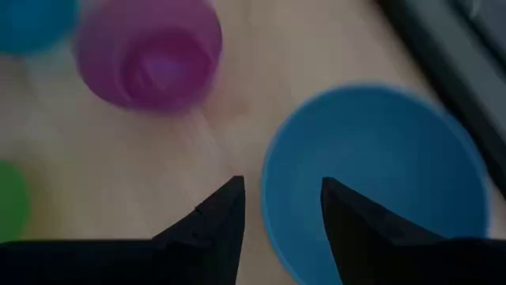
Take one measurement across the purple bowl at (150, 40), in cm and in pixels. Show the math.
True span ≈ 12.7 cm
Edge pixels: (76, 56), (219, 56)
Apparent span = 219 - 76 = 143 px
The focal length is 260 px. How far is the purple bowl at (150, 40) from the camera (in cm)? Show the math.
Depth = focal length · true span / apparent span = 260 · 12.7 / 143 = 23.1 cm
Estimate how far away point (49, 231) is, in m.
0.214
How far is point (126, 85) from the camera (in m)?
0.234
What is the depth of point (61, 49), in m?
0.244
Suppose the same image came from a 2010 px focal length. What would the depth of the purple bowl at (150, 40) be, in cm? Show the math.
Depth = focal length · true span / apparent span = 2010 · 12.7 / 143 = 178.5 cm
